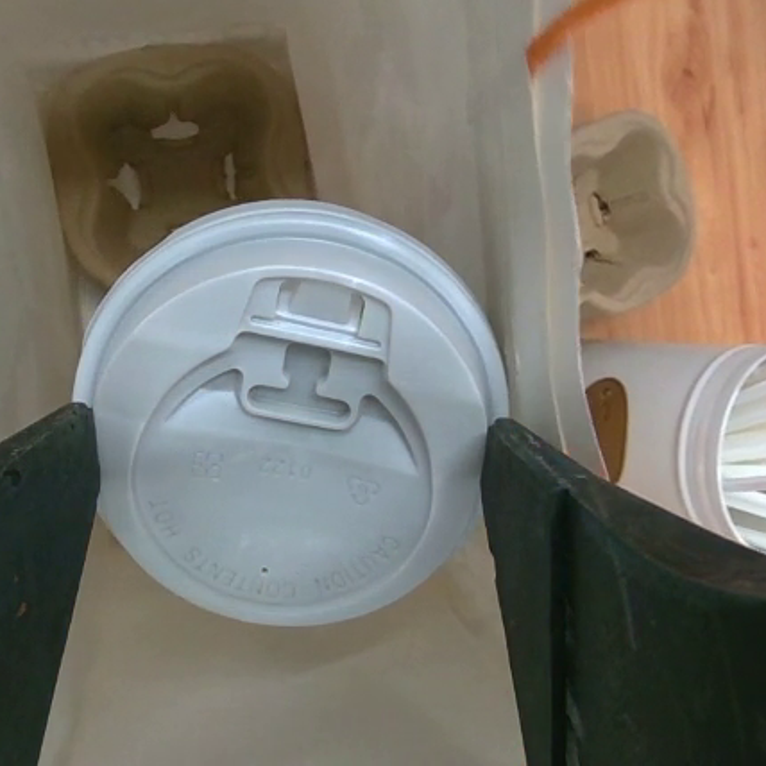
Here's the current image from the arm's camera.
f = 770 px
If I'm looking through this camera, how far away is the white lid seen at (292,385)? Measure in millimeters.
Around 141 mm
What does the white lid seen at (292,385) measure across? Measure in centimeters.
Around 7.7 cm
